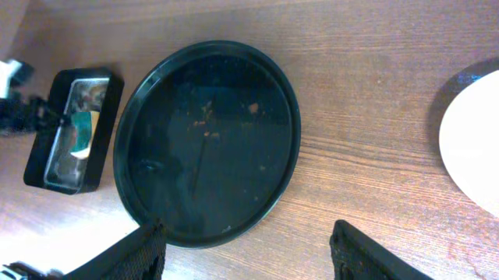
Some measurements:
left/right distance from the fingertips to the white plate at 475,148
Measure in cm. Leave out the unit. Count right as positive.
27.6
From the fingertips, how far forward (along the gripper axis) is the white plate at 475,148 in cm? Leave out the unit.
20.2
